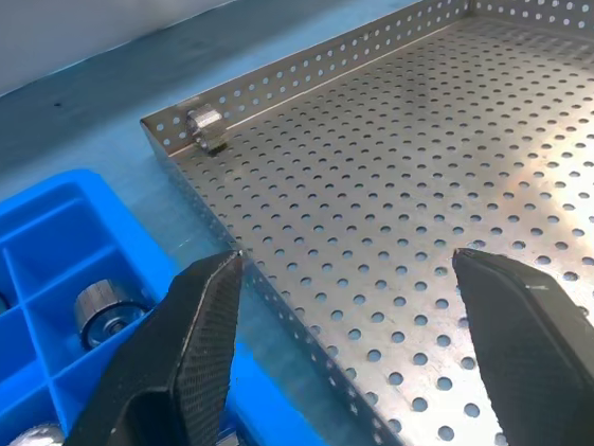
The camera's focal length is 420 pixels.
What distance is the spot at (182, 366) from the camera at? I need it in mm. 64 mm.
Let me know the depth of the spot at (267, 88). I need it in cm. 38.3 cm.
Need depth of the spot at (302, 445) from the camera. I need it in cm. 12.2 cm.
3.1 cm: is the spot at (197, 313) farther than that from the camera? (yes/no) Yes.
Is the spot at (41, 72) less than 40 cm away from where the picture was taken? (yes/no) No.
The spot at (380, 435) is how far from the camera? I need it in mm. 156 mm.
